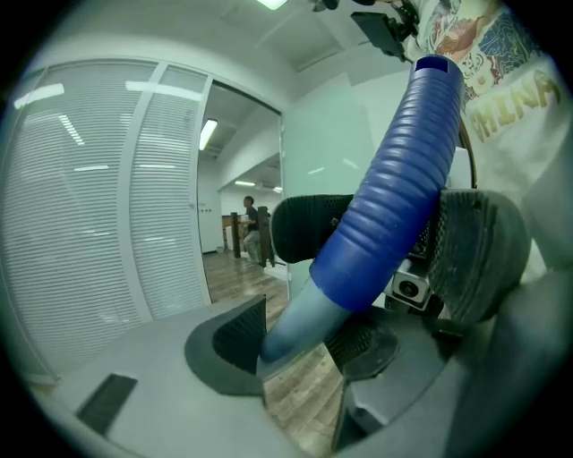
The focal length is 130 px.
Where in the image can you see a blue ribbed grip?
[394,187]

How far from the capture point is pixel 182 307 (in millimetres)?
739

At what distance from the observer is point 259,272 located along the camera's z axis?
2.688m

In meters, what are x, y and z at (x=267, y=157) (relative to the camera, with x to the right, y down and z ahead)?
(-0.455, -1.343, 2.383)

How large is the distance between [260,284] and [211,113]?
3.856 metres

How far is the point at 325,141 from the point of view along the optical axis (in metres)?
1.088

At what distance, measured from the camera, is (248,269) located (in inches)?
112.53

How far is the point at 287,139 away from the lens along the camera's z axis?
1.381m

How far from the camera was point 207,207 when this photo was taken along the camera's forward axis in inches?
165.86

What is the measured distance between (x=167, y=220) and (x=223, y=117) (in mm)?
3323

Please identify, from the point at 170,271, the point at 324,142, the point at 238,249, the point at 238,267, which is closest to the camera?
the point at 170,271

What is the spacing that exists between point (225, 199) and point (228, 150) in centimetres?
165.8

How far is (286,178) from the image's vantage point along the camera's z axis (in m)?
1.480

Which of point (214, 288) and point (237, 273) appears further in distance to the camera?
point (237, 273)

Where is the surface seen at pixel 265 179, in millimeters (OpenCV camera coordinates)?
(-967, -1847, 4870)

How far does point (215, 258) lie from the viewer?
3777mm

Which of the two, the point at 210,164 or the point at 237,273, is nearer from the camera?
the point at 237,273

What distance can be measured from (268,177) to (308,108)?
396.9 centimetres
